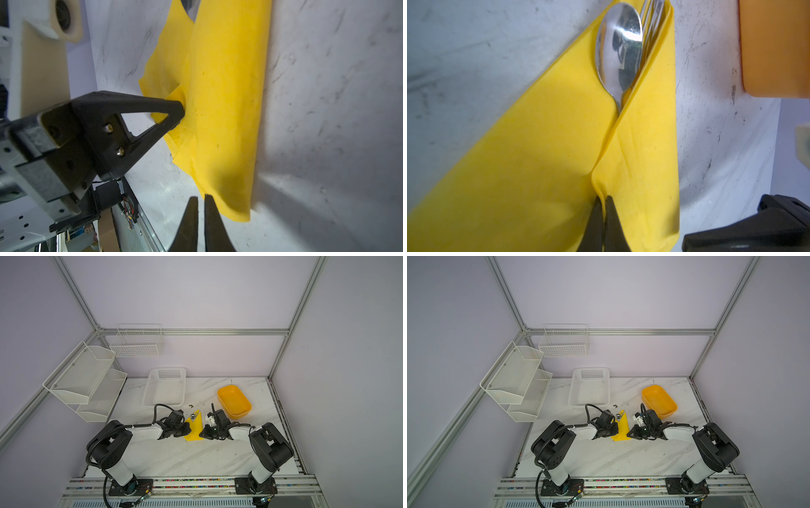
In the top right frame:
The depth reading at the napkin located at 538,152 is 7.3 cm.
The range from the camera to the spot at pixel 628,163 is 10.2 cm.
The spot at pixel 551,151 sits 7.5 cm from the camera.
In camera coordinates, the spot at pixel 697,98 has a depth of 15.4 cm.
